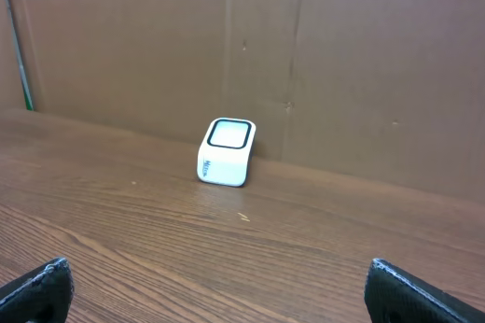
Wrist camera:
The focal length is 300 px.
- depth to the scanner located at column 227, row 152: 52.8 cm.
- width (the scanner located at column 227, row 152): 9.2 cm.
